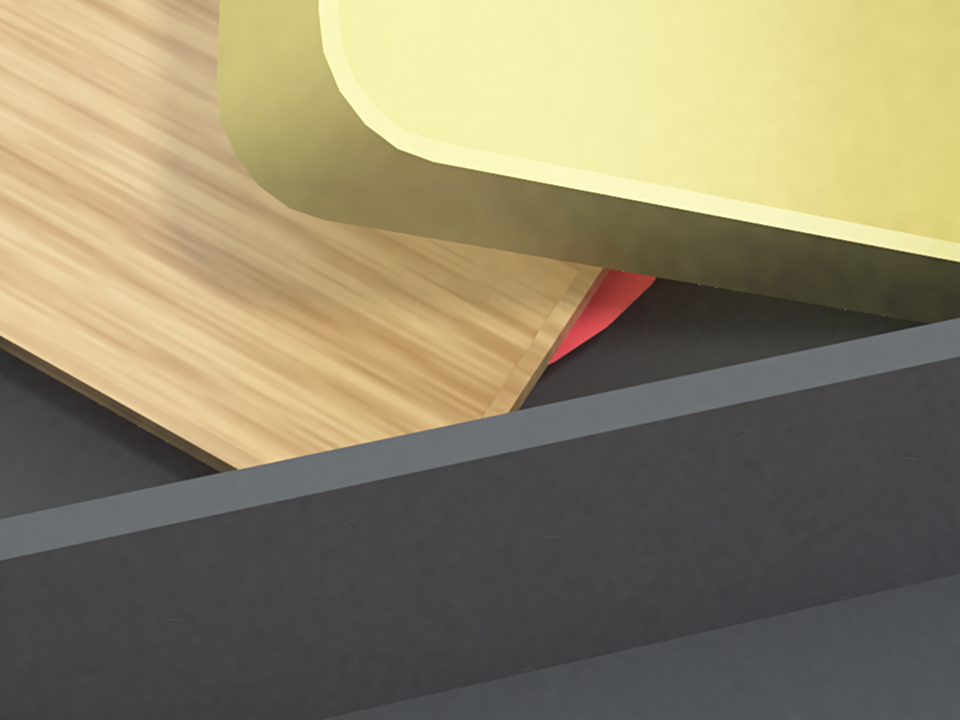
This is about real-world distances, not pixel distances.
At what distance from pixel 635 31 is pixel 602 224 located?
9.5 cm

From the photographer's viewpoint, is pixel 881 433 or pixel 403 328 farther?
pixel 403 328

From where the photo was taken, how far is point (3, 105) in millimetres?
776

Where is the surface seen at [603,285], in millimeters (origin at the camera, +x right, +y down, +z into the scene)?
(41, -25, 761)

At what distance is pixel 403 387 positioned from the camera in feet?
2.40

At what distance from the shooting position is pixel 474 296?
74.6cm

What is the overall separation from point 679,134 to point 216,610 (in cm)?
22.6

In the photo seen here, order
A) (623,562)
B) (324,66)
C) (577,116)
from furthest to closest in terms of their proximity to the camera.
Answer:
(577,116) > (623,562) > (324,66)

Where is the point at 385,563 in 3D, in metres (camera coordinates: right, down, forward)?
(-0.025, 0.055, 0.614)

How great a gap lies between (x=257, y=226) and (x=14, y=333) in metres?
0.09

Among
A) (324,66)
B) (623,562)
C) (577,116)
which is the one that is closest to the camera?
(324,66)

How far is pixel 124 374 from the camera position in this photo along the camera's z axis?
730mm

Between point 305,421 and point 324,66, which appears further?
point 305,421

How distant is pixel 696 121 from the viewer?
0.73m

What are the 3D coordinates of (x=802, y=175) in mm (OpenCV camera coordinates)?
(107, -61, 753)

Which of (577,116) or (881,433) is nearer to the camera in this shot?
(881,433)

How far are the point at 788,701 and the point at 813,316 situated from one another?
5.47 inches

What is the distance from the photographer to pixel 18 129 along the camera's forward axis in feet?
2.53

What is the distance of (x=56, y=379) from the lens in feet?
2.40

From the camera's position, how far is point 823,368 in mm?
585

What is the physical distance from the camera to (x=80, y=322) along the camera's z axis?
739 millimetres

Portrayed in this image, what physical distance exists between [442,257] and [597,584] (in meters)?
0.14

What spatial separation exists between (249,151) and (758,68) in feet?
0.64
